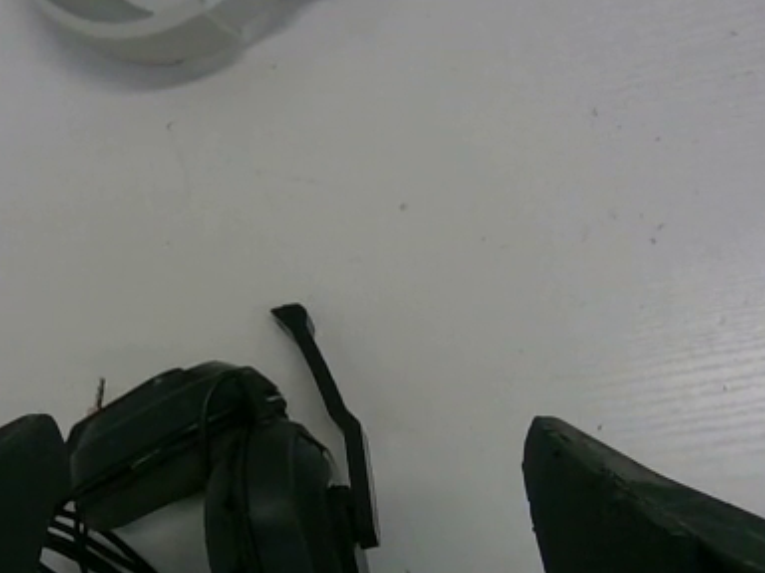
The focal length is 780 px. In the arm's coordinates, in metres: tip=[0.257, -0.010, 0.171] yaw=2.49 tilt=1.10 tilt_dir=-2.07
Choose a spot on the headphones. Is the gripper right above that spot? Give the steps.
Headphones: pixel (208, 430)
Going straight down, the gripper lands at: (429, 466)
Offset right in the picture ≈ -0.066 m
Offset up in the picture ≈ 0.011 m
Picture right, in the arm's axes = (cos(yaw), sin(yaw)) = (cos(2.49), sin(2.49)) = (-0.795, 0.606)
Picture up, in the arm's axes = (-sin(yaw), cos(yaw)) = (-0.606, -0.795)
Move = offset right × picture right + offset up × picture up = -0.066 × (-0.795, 0.606) + 0.011 × (-0.606, -0.795) = (0.046, -0.049) m
Target = tip + move = (0.257, -0.010) + (0.046, -0.049) = (0.303, -0.059) m
Length of the move = √(0.046² + (-0.049)²) = 0.067 m
Lined up (within 0.02 m)? 0.067 ≥ 0.02, so no
